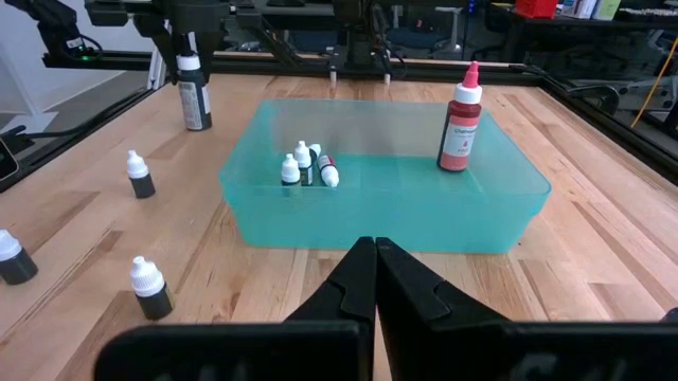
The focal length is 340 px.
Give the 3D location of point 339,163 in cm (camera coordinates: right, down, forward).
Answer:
(-0.4, -3.3, 40.9)

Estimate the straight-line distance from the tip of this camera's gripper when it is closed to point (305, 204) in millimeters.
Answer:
152

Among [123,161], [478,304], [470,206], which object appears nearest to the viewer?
[478,304]

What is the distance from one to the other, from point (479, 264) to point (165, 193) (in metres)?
0.31

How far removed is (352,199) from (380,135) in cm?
17.8

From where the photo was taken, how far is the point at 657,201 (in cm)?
36.4

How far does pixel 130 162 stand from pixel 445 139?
0.32m

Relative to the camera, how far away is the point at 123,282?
0.844ft

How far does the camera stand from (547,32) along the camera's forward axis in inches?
94.53

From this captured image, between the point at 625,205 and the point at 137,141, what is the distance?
0.58 meters

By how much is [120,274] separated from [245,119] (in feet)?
1.01

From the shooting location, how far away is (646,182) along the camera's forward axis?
0.40 m

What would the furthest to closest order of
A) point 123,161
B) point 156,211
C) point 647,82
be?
point 647,82
point 123,161
point 156,211

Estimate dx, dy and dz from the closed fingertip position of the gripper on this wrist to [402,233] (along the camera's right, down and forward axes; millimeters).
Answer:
(37, 15, 166)

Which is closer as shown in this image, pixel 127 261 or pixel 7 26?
pixel 127 261

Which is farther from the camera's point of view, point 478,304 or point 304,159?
point 304,159

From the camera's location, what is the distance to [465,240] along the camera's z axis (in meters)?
0.28

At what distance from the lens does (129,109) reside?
1.759 feet

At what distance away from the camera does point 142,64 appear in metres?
0.70

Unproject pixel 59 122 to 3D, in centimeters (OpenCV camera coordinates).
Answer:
(-197.4, -48.3, 236.7)

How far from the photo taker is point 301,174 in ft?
1.15

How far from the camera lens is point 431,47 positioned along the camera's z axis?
2.88 meters

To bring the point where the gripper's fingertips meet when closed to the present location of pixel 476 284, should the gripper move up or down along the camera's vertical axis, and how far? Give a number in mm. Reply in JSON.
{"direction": "down", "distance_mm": 53}

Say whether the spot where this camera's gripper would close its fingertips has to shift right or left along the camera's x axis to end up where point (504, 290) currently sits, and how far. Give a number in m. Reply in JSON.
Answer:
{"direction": "right", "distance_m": 0.113}

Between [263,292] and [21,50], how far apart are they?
10.070 feet

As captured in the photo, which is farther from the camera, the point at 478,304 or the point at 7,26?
the point at 7,26

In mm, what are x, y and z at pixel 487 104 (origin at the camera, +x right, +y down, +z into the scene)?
(252, -152, 595)
